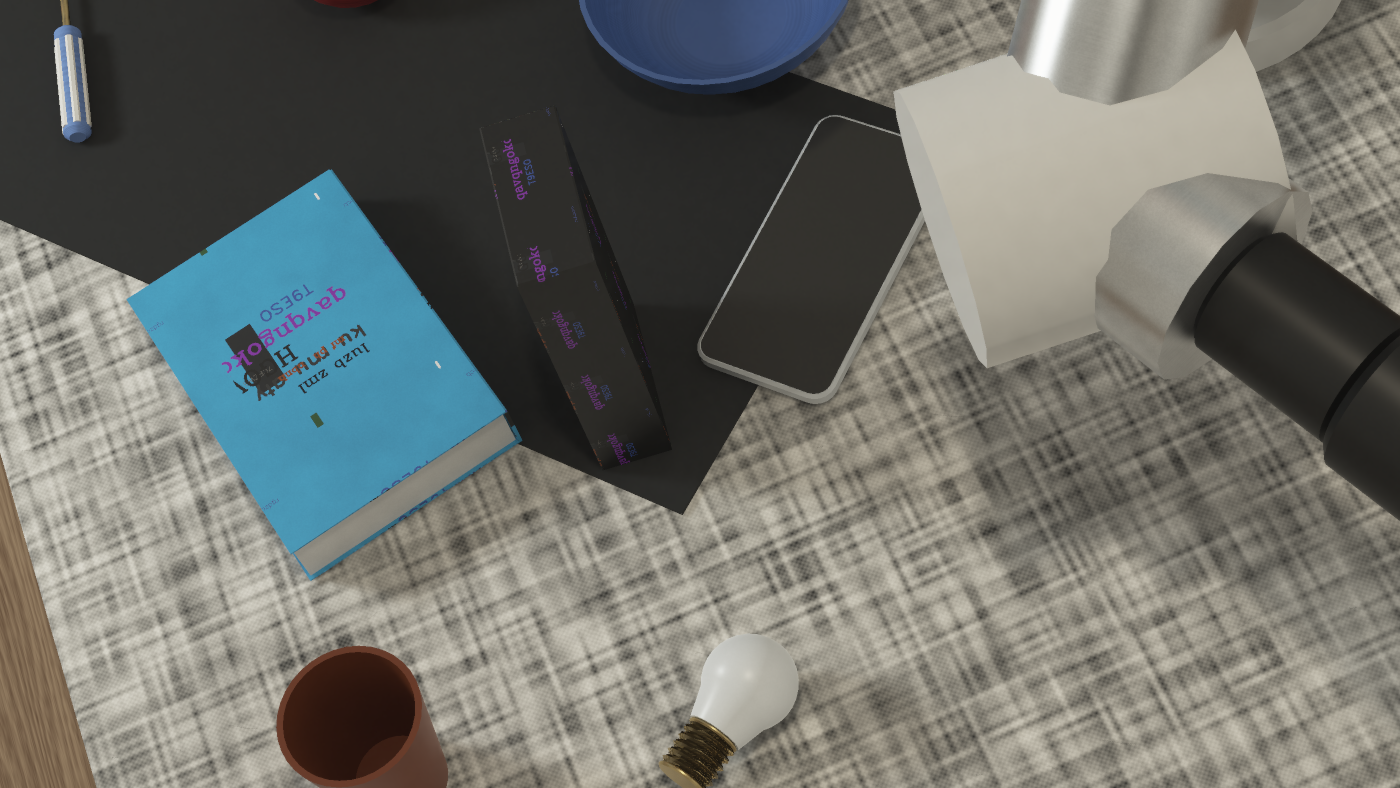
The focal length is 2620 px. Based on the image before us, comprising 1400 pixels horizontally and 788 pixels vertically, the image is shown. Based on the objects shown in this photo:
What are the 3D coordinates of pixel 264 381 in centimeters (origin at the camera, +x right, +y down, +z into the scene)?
(-21.3, -0.6, 127.9)

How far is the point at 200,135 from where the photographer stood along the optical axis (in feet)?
4.586

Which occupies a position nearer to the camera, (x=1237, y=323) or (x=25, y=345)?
(x=1237, y=323)

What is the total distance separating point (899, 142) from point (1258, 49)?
0.181 m

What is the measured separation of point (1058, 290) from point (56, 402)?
23.82 inches

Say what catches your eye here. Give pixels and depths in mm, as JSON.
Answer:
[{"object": "cup", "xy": [359, 724], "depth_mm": 1192}, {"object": "screwdriver", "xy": [72, 79], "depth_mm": 1411}]

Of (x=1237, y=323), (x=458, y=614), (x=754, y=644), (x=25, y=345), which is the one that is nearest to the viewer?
(x=1237, y=323)

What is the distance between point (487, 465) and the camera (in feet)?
4.177

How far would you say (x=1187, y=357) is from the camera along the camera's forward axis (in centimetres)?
96.2

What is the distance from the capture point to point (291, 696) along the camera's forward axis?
1144 mm

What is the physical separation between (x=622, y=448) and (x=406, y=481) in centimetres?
10.4

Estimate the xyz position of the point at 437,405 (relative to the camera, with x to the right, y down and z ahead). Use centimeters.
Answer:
(-12.6, 0.6, 125.5)

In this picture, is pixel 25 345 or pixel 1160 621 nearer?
pixel 1160 621

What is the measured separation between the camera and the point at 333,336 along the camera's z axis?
1284 millimetres

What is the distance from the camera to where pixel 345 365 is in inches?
50.18

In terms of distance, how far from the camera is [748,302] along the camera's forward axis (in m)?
1.278

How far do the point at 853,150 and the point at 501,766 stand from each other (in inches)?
13.98

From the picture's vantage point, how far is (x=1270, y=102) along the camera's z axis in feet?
4.239
